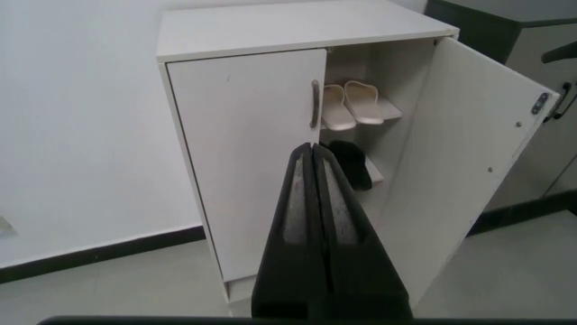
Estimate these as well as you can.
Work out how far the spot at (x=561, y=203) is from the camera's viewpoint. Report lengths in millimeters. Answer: From the look of it, the spot at (x=561, y=203) is 1275 millimeters from the camera.
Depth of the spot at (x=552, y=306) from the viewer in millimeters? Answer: Seen from the camera, the spot at (x=552, y=306) lies at a depth of 985 millimeters.
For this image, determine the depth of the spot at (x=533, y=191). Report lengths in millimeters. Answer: From the look of it, the spot at (x=533, y=191) is 1118 millimeters from the camera.
